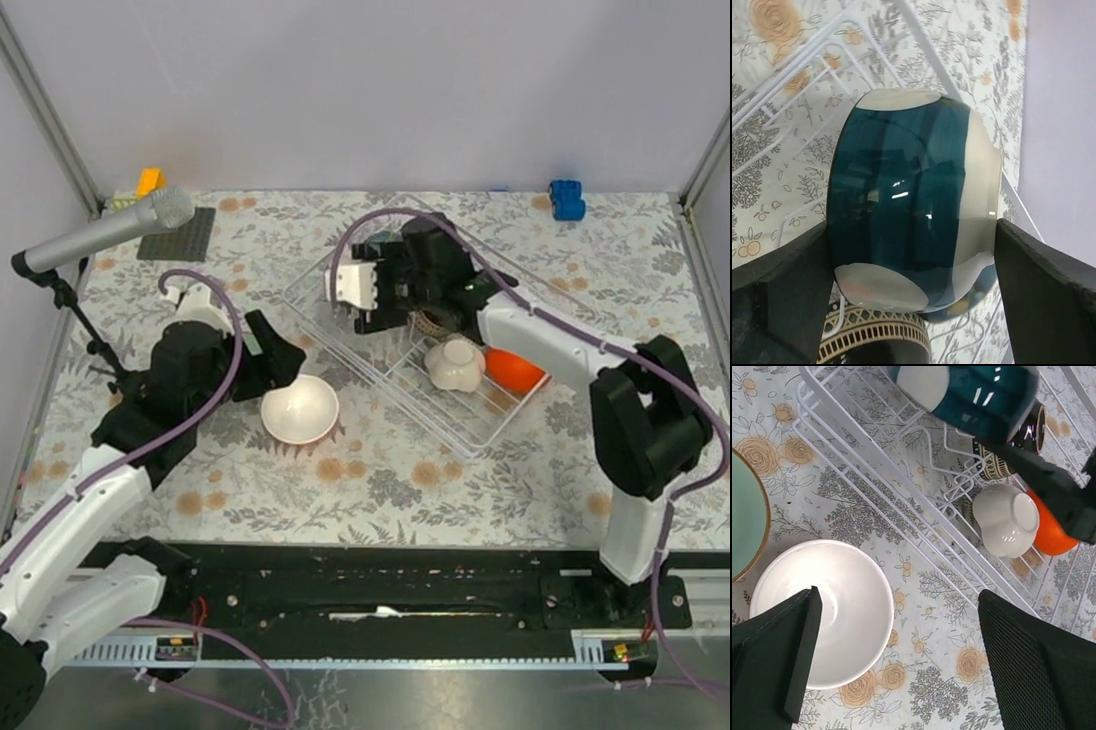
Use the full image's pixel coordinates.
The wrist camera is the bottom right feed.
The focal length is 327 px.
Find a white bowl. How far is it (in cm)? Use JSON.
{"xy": [840, 593], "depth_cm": 31.4}
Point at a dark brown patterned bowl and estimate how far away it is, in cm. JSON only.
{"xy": [1028, 435], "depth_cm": 34.3}
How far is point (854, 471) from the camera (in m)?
0.347
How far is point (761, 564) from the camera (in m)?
0.290
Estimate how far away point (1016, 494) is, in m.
0.382
